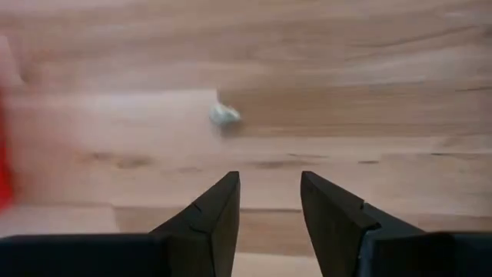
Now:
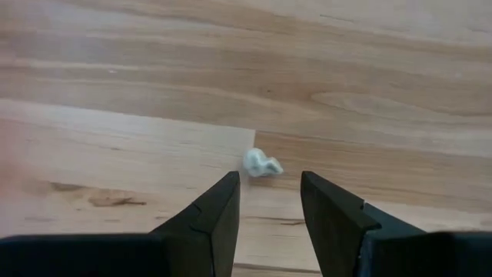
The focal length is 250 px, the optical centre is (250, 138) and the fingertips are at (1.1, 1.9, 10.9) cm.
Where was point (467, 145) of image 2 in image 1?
[398, 72]
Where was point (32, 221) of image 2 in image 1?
[85, 184]
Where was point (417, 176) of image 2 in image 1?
[362, 109]
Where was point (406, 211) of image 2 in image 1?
[362, 144]
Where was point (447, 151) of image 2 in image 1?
[382, 80]
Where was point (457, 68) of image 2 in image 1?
[360, 8]
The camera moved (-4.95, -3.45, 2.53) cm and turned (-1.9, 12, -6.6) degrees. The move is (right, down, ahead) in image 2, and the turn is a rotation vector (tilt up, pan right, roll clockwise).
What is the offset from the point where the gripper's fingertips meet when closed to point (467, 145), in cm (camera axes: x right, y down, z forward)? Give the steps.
Same point in image 1: (398, 72)
Lens distortion: small
Corrected for the turn = (398, 72) rotated by (1.9, -12, 6.6) degrees = (341, 83)
Parallax in x = 341 - 467 = -126 px
Pixels from centre = 341 - 250 = 91 px
Depth = (focal length × move right - pixels from centre × move ahead) / parallax = (250 × (-4.95) - 91 × 2.53) / (-126) = (-1237.5 - 230.23) / (-126) = -1467.73 / (-126) = 11.6 cm
Right of the camera ≈ 10.2 cm
Down from the camera ≈ 0.4 cm
From the fingertips = (right, down, depth) - fingertips = (10.2, 0.4, 11.6) - (1.1, 1.9, 10.9) = (9.1, -1.5, 0.7) cm
If I closed now, would that point be between the fingertips? no
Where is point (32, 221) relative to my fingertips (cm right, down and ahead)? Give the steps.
Same point in image 1: (85, 184)
Lens distortion: small
Corrected for the turn = (85, 184) rotated by (1.9, -12, 6.6) degrees = (-7, 157)
Parallax in y = 157 - 221 = -64 px
Pixels from centre = 157 - 138 = 19 px
Depth = (focal length × move down - pixels from centre × move ahead) / parallax = (250 × (-3.45) - 19 × 2.53) / (-64) = (-862.5 - 48.07) / (-64) = -910.57 / (-64) = 14.2 cm
Right of the camera ≈ -12.6 cm
Down from the camera ≈ 4.8 cm
From the fingertips = (right, down, depth) - fingertips = (-12.6, 4.8, 14.2) - (1.1, 1.9, 10.9) = (-13.7, 2.9, 3.3) cm
If I closed now, would that point be between the fingertips? no
